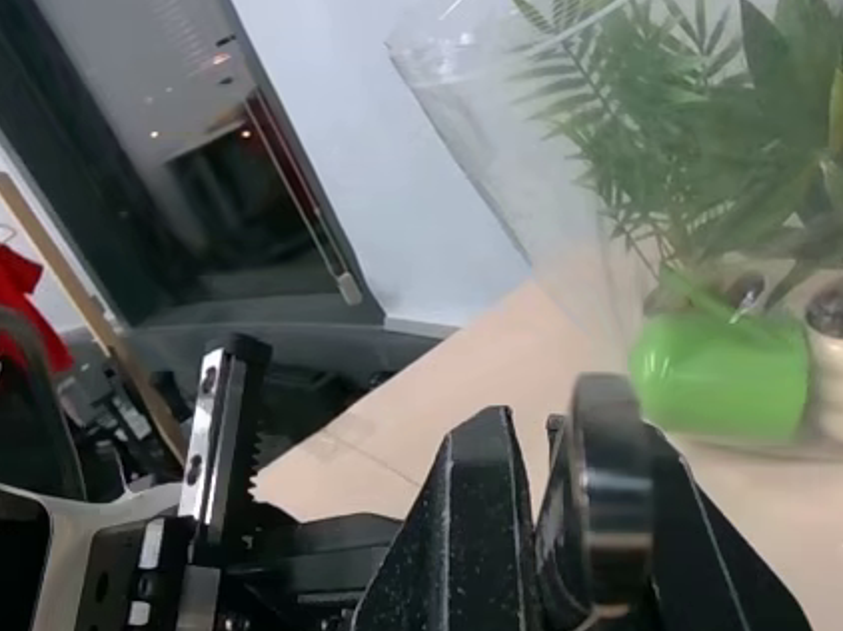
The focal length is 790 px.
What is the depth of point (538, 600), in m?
0.064
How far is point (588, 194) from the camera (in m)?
0.419
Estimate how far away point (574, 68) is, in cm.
37.3
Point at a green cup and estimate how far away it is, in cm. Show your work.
Pixel: (714, 376)
Opposite edges: (629, 368), (808, 380)
Apparent span = √((808 − 629)² + (380 − 368)²) = 179 px
Real span ≈ 9.0 cm
Depth = focal length × real span ÷ apparent span = 790 × 9.0 ÷ 179 = 39.7 cm
